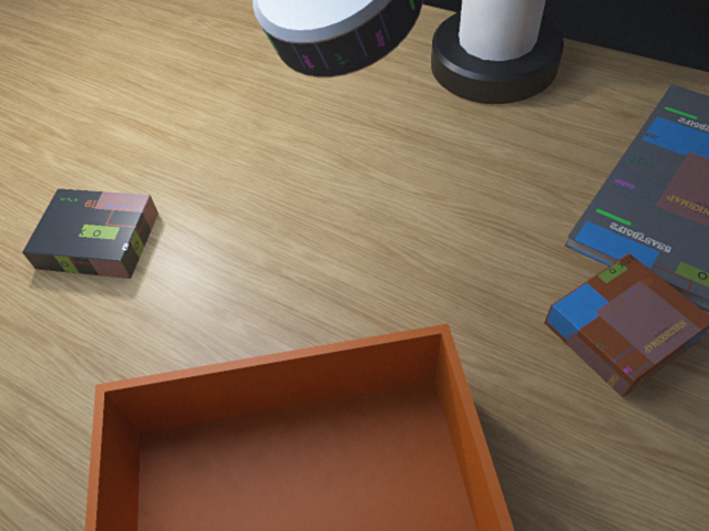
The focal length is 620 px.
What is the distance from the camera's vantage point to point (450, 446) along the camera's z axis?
436 mm

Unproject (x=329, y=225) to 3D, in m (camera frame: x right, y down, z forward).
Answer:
(-0.023, -0.037, 0.562)

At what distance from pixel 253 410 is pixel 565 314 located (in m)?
0.239

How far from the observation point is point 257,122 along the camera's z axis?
2.130 feet

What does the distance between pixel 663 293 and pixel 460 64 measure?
0.298 meters

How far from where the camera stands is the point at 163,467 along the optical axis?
1.422 feet

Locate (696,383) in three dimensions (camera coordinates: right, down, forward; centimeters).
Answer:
(24.2, 8.4, 46.0)

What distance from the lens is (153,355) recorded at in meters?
0.490

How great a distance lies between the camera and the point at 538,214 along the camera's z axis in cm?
55.8

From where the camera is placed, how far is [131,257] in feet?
1.746

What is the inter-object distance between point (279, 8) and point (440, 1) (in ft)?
6.951

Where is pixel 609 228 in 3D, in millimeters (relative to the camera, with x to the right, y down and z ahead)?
(210, -31, 529)

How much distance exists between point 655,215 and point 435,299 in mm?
197

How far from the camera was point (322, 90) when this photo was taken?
67.4 centimetres

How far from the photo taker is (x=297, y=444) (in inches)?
17.34

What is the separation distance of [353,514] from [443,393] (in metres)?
0.102

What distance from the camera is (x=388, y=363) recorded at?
428 millimetres

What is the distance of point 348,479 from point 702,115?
0.469 metres
